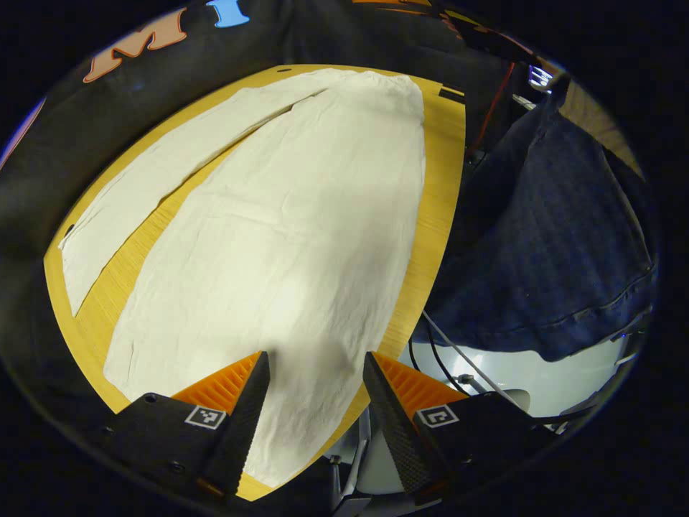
- point-to-point distance the wooden table @ (439, 215)–the point at (240, 110): 40.8 centimeters.
- closest to lens, the point at (136, 222) or the point at (279, 113): The point at (136, 222).
- camera proximity the point at (240, 110) vs the wooden table @ (439, 215): The wooden table @ (439, 215).
- the point at (136, 222) ↔ the point at (341, 178) distance: 26.2 centimeters.
- distance from the point at (392, 339) to the point at (202, 222): 21.0 centimeters.
- closest to lens, the point at (392, 339) or the point at (202, 222): The point at (392, 339).
- depth to the point at (341, 178): 22.1 centimeters.
